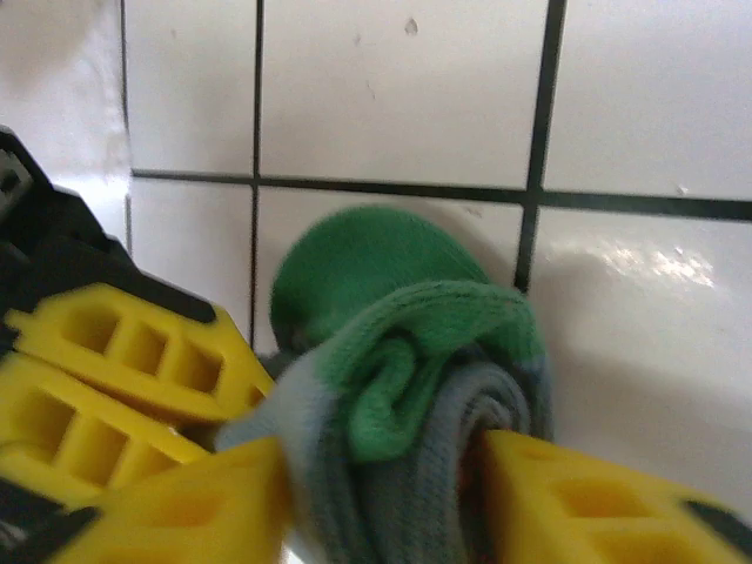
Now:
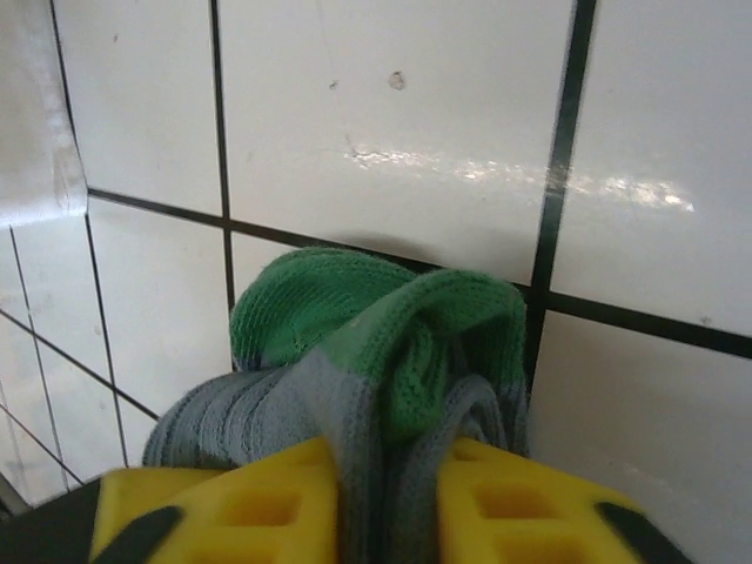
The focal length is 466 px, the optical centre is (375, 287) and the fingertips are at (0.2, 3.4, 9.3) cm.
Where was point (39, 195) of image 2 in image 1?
[91, 173]
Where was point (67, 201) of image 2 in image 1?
[113, 181]
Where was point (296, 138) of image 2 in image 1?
[323, 94]
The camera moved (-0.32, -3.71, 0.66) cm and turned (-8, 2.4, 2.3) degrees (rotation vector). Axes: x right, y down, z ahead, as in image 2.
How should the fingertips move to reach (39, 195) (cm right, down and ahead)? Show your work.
In image 1: (91, 173)
Lens distortion: small
With the camera's turn undone = (91, 173) rotated by (8, -2.4, -2.3) degrees = (44, 110)
Parallax in y = 110 - 195 = -85 px
Pixels from centre = 110 - 287 = -177 px
Depth = (focal length * move down - pixels from centre * move ahead) / parallax = (466 * (-3.71) - (-177) * 0.66) / (-85) = (-1728.86 - (-116.82)) / (-85) = -1612.04 / (-85) = 19.0 cm
Right of the camera ≈ -13.9 cm
Down from the camera ≈ -3.8 cm
Offset = (right, down, depth) - fingertips = (-13.9, -3.8, 19.0) - (0.2, 3.4, 9.3) = (-14.1, -7.2, 9.7) cm
Between the fingers? no
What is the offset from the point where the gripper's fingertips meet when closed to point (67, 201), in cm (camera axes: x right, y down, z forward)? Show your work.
In image 1: (113, 181)
Lens distortion: small
With the camera's turn undone = (113, 181) rotated by (8, -2.4, -2.3) degrees = (69, 118)
Parallax in y = 118 - 201 = -83 px
Pixels from centre = 118 - 287 = -169 px
Depth = (focal length * move down - pixels from centre * move ahead) / parallax = (466 * (-3.71) - (-169) * 0.66) / (-83) = (-1728.86 - (-111.54)) / (-83) = -1617.32 / (-83) = 19.5 cm
Right of the camera ≈ -13.1 cm
Down from the camera ≈ -3.6 cm
Offset = (right, down, depth) - fingertips = (-13.1, -3.6, 19.5) - (0.2, 3.4, 9.3) = (-13.3, -7.0, 10.2) cm
Between the fingers? no
